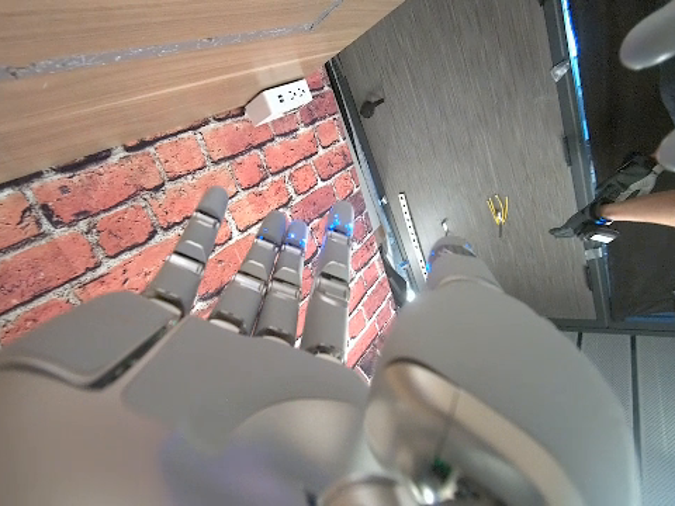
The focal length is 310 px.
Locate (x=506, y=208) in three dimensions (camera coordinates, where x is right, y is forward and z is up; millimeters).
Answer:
(903, 1817, 218)

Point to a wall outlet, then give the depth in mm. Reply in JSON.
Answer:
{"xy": [283, 99], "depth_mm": 657}

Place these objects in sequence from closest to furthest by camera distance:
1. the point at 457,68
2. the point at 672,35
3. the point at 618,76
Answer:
the point at 672,35
the point at 618,76
the point at 457,68

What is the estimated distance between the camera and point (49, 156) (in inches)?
14.61

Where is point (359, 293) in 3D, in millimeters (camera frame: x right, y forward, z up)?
(61, 946, -112)

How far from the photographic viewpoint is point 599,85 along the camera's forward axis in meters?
1.408

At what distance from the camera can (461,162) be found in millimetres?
1812

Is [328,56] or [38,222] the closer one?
[38,222]

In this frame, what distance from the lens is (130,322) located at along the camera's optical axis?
0.065 meters

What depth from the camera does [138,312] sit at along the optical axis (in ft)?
0.225

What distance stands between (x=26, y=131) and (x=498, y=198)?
1929 mm

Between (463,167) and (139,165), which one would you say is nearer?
(139,165)

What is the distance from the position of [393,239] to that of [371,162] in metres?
0.531

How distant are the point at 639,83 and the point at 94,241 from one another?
1857 millimetres

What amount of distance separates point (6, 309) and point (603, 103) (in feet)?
6.415

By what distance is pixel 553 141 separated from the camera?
1.579 m

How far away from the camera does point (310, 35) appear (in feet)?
1.543

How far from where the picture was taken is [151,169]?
20.28 inches
